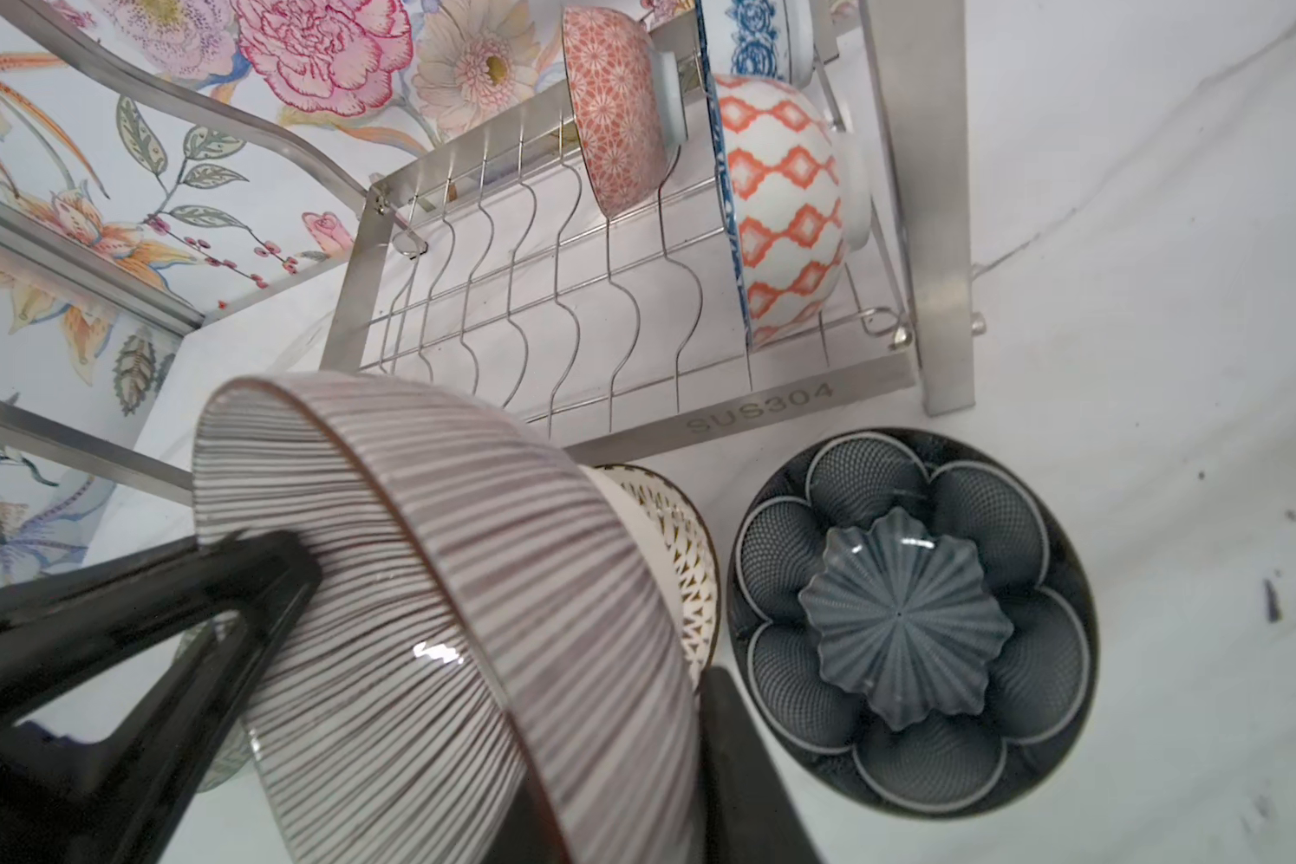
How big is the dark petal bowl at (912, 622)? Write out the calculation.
Actual size ≈ 6.7 cm
Edges: (865, 700), (946, 536)
Apparent size = √((946 − 865)² + (700 − 536)²) = 183 px
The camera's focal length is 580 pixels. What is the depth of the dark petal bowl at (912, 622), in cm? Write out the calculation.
Depth = focal length × actual size ÷ apparent size = 580 × 6.7 ÷ 183 = 21.2 cm
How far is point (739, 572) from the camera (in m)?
0.221
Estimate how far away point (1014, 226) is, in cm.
29.4
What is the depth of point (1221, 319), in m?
0.237
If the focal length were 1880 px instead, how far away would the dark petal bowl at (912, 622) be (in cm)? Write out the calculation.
Depth = focal length × actual size ÷ apparent size = 1880 × 6.7 ÷ 183 = 68.8 cm
